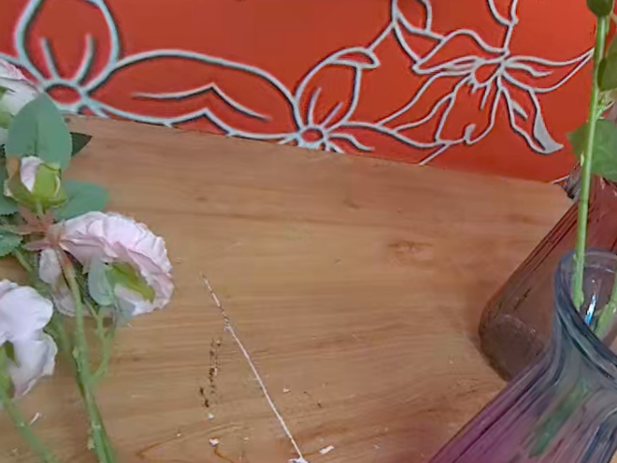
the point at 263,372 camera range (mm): 492
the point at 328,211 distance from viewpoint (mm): 665
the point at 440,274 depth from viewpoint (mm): 651
